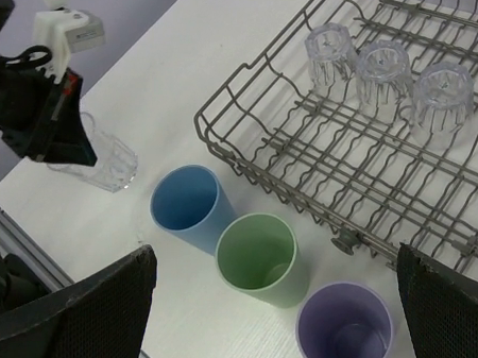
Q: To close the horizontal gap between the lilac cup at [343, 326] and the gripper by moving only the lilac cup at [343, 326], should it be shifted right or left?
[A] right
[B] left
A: B
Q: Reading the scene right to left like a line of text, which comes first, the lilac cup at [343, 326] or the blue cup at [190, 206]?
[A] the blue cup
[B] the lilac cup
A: B
